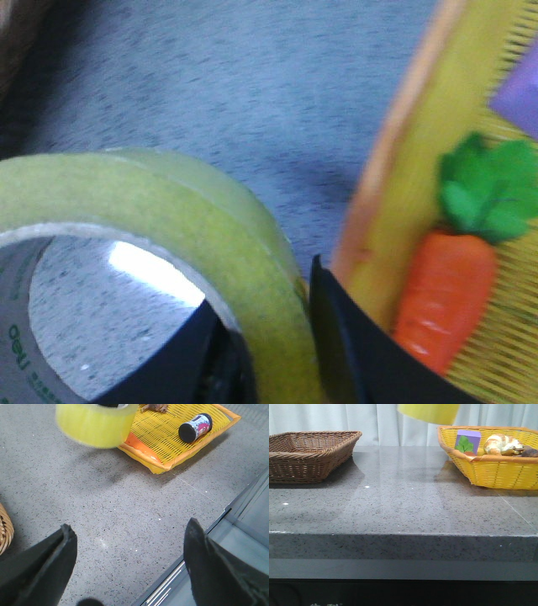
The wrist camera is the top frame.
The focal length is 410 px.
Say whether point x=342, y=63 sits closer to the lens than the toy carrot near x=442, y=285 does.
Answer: No
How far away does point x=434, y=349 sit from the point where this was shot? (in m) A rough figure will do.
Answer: 0.21 metres
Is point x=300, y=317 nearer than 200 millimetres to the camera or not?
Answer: Yes
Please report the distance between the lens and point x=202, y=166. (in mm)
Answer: 106 millimetres
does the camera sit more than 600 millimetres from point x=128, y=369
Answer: No
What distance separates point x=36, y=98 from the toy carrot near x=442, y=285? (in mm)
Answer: 289 millimetres
